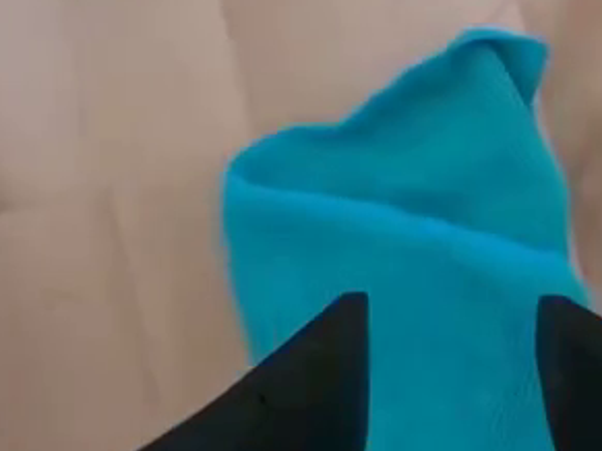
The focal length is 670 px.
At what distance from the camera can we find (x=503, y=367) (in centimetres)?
19.6

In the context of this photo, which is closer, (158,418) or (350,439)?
(350,439)

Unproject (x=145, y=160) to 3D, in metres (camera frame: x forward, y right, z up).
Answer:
(0.223, -0.048, 0.021)

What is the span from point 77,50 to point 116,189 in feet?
0.150

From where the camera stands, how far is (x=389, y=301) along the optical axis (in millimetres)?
200

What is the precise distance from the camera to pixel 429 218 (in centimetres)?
20.1

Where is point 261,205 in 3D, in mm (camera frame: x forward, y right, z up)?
(205, -11, 6)

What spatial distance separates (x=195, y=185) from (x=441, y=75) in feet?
0.279

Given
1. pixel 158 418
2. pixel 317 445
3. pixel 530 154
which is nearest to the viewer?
pixel 317 445

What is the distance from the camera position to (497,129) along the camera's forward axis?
0.638 feet

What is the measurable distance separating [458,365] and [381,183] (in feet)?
0.195

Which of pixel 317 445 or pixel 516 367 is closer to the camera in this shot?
pixel 317 445

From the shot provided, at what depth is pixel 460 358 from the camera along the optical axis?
198mm

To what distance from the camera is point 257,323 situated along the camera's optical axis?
21.1 cm

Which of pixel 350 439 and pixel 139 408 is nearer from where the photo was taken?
pixel 350 439

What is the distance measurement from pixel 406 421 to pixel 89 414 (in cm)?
10.0

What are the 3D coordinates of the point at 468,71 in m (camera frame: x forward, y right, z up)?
(0.197, 0.050, 0.046)

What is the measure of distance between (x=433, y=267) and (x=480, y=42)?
0.227 ft

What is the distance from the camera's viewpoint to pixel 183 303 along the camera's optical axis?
0.223 metres

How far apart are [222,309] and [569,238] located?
4.53 inches

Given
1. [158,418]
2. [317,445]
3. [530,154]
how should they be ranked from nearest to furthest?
[317,445] < [530,154] < [158,418]

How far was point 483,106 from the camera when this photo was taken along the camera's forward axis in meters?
0.196

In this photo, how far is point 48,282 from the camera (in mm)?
226
